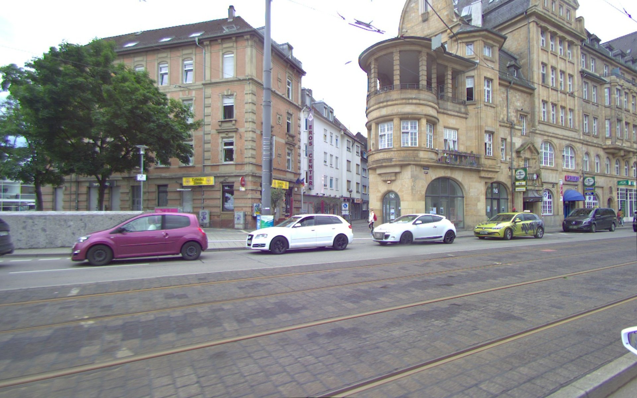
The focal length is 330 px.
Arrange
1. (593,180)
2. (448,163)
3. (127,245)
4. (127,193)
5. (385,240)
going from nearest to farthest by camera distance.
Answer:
(127,245) → (385,240) → (448,163) → (127,193) → (593,180)

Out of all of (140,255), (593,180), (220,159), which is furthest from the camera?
(593,180)

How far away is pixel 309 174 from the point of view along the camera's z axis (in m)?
35.0

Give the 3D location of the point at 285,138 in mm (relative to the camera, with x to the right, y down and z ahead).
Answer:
(-3457, -5893, 32010)

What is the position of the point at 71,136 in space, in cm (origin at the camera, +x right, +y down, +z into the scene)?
(-1829, -460, 2398)

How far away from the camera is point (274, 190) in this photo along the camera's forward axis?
25.4 meters

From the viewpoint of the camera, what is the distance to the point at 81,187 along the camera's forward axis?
31.3 meters

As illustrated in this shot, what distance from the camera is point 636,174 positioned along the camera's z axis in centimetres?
4295

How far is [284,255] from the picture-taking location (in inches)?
397

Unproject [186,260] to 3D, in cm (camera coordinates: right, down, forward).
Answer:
(-383, 161, 930)

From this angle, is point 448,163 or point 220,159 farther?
point 220,159

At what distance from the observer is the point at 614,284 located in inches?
231

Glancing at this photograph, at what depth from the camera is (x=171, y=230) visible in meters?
9.82

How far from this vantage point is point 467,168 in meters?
24.6

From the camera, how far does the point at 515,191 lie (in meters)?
28.0

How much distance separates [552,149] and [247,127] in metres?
29.1

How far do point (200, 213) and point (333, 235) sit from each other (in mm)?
18051

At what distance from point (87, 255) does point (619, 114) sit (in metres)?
51.4

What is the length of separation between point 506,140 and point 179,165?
28441 millimetres

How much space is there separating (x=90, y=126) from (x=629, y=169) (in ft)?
190

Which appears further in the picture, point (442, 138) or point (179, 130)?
point (442, 138)

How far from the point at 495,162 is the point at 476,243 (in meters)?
14.9

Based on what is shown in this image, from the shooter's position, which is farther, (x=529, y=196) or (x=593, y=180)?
(x=593, y=180)
